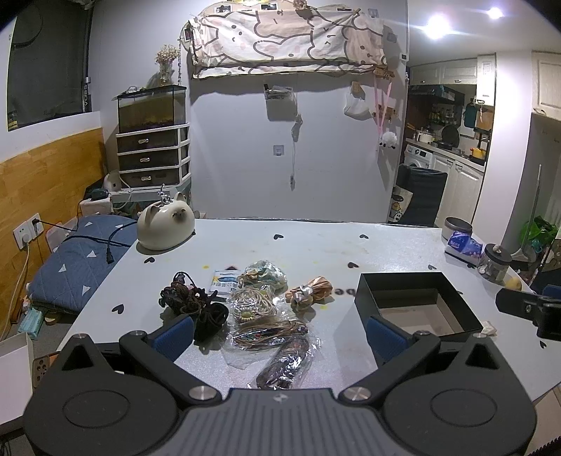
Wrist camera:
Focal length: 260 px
which one is more distant the surface at (82, 283) or the surface at (78, 161)
Answer in a sentence. Of the surface at (82, 283) and the surface at (78, 161), the one farther from the camera is the surface at (78, 161).
which one is more distant the surface at (152, 188) or the surface at (90, 414)
Answer in a sentence. Of the surface at (152, 188) and the surface at (90, 414), the one farther from the camera is the surface at (152, 188).
which one is more distant the surface at (153, 252) or the surface at (242, 67)
Answer in a sentence. Of the surface at (153, 252) and the surface at (242, 67), the one farther from the camera is the surface at (242, 67).
I want to know how far the surface at (152, 188) is from the surface at (153, 252). Answer in a sentence. The surface at (153, 252) lies at a distance from the surface at (152, 188) of about 24 inches.
distance from the surface at (287, 237) to the surface at (78, 161)? Answer in a sentence. The surface at (78, 161) lies at a distance from the surface at (287, 237) of about 45 inches.
